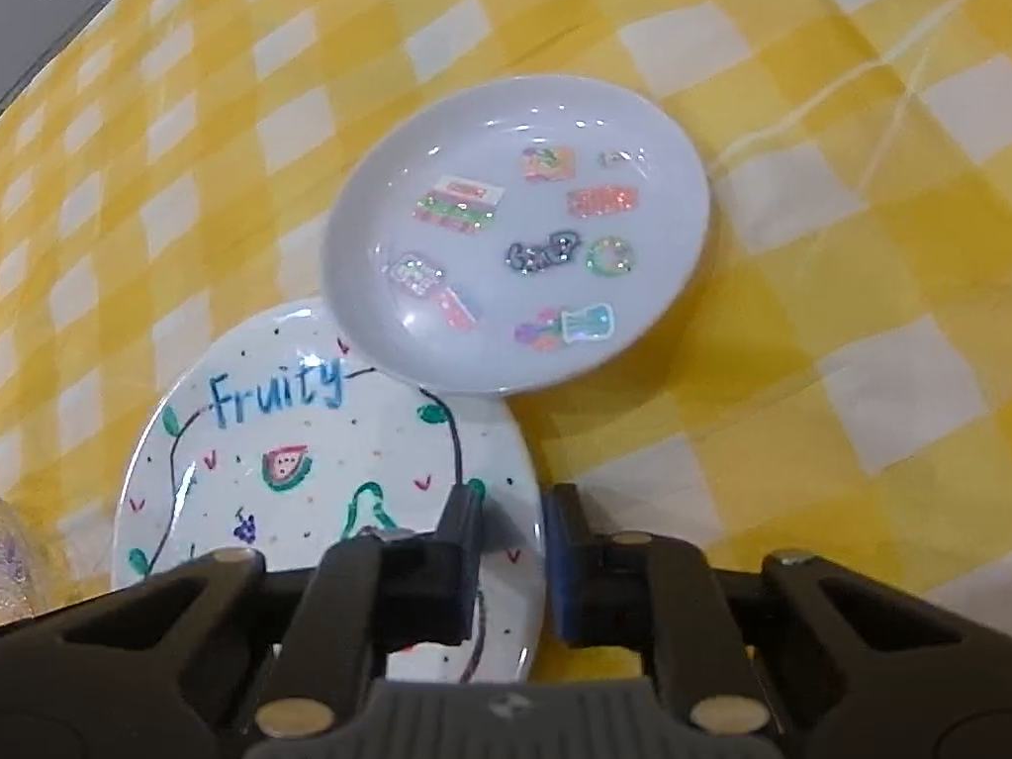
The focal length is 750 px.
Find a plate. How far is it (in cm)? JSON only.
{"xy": [506, 239], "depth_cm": 18.9}
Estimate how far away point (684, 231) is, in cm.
16.9
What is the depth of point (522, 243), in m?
0.187
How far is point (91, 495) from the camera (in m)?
0.240
